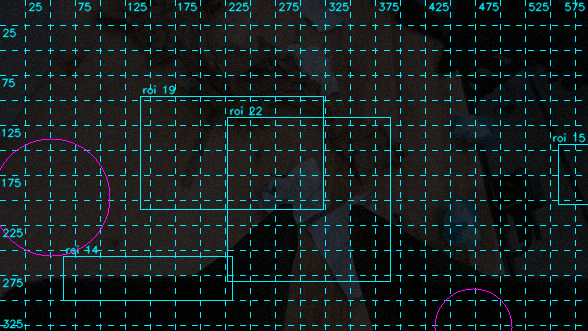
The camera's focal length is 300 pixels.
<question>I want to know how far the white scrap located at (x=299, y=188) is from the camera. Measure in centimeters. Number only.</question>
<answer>28.4</answer>
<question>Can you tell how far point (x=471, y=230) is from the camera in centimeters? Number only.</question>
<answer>32.0</answer>
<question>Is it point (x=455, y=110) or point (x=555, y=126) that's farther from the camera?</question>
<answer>point (x=555, y=126)</answer>
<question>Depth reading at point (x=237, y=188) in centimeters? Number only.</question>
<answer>27.6</answer>
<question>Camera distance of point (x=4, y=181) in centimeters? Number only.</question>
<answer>21.3</answer>
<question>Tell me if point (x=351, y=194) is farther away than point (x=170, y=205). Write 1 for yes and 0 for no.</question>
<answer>1</answer>
